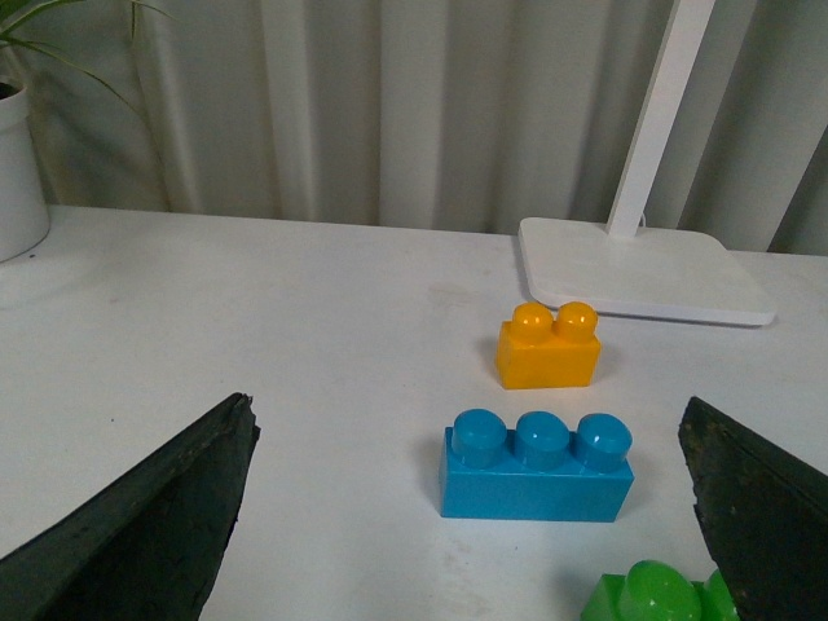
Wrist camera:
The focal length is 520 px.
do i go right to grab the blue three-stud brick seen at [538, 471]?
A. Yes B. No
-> A. Yes
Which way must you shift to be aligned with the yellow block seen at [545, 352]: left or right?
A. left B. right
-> B. right
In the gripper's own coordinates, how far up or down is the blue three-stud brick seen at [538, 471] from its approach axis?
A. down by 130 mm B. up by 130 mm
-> A. down by 130 mm
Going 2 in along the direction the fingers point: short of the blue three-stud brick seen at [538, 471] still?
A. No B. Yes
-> B. Yes
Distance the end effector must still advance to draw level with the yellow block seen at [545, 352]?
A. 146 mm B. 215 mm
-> B. 215 mm
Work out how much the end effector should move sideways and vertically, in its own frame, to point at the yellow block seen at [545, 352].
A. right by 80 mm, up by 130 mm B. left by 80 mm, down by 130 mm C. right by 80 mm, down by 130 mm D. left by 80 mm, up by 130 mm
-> C. right by 80 mm, down by 130 mm
